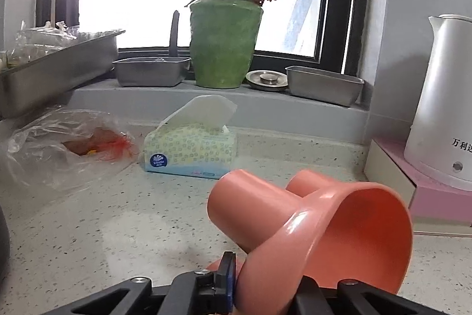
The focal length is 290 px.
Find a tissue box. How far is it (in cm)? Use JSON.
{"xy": [192, 144], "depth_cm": 40.1}
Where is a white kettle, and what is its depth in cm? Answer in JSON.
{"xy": [454, 138], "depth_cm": 30.6}
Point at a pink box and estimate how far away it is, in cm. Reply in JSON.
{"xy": [439, 197], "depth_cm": 30.9}
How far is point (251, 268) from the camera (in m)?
0.10
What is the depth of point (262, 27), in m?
0.61
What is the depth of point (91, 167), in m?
0.40
